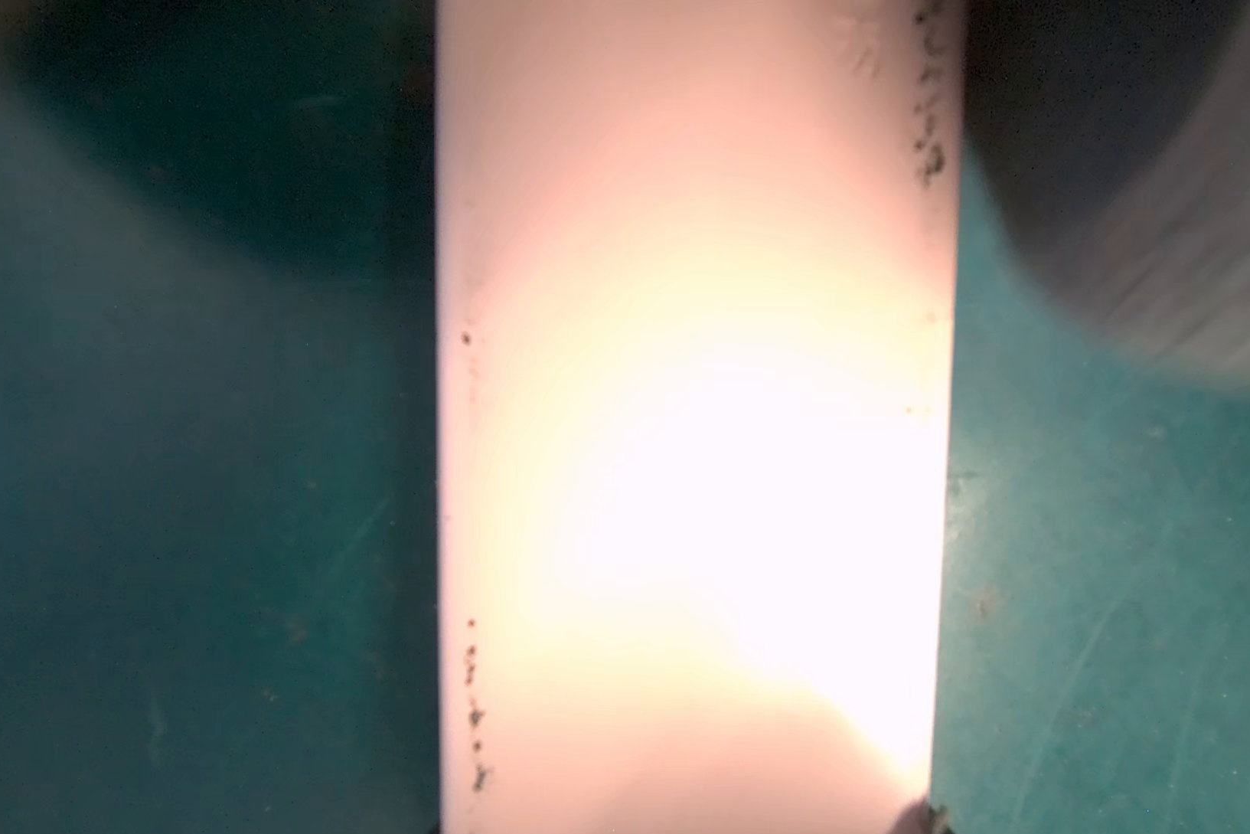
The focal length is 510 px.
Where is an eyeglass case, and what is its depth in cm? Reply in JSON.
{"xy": [695, 477], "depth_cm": 7.1}
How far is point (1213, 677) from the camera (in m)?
0.13
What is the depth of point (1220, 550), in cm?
12.3
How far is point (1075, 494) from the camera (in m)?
0.12
